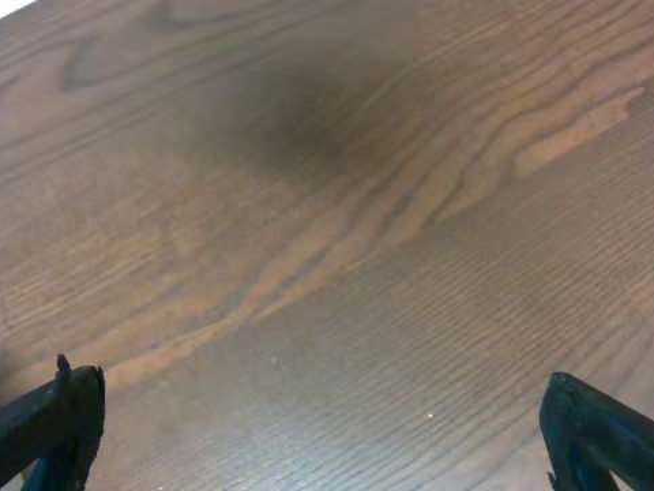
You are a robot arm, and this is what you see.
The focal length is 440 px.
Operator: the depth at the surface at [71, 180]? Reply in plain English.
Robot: The camera is separated from the surface at [71, 180] by 35.2 cm.
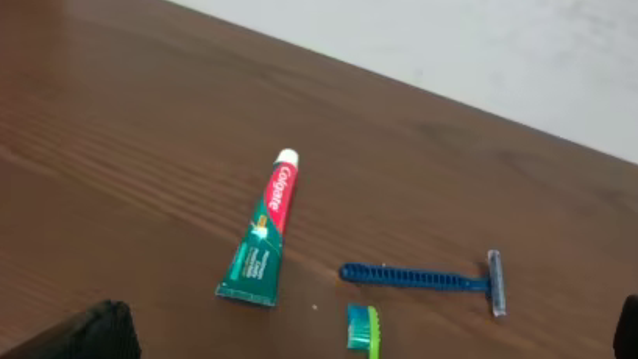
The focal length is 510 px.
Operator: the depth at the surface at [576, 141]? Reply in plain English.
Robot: The camera is separated from the surface at [576, 141] by 58.2 cm.
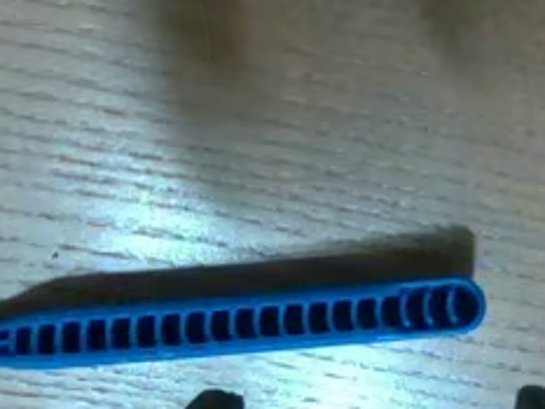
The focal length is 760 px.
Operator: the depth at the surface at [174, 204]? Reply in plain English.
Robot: The camera is separated from the surface at [174, 204] by 14.3 cm.
